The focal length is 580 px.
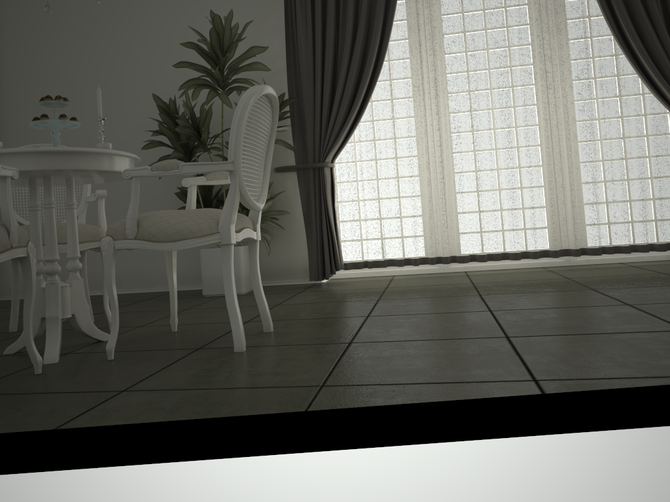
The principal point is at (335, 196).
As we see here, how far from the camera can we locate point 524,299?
3.04m

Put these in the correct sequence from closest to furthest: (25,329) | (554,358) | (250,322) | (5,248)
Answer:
1. (554,358)
2. (5,248)
3. (25,329)
4. (250,322)

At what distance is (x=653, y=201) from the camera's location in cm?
429

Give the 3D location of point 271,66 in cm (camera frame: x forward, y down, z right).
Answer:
(488, -110, -53)

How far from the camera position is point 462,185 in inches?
176

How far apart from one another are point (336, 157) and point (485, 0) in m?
1.72

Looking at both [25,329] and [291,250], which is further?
[291,250]

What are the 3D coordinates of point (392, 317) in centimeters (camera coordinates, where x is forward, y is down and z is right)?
(275, 58, 28)

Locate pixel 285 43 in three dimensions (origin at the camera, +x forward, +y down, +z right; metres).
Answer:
(4.63, -1.23, -0.40)

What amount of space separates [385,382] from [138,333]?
160 centimetres

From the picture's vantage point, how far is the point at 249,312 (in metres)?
3.26

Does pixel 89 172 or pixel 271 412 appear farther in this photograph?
pixel 89 172

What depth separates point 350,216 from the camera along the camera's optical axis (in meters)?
4.66

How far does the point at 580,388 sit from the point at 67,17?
5262mm

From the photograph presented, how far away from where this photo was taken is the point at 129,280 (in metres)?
5.01

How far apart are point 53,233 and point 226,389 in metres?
1.19

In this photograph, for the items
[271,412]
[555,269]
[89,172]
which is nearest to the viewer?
[271,412]

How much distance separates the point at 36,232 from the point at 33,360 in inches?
26.0

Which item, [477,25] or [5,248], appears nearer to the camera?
[5,248]

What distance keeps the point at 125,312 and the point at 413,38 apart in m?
2.97

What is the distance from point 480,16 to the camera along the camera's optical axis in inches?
179

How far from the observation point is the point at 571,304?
108 inches

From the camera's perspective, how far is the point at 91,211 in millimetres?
5098
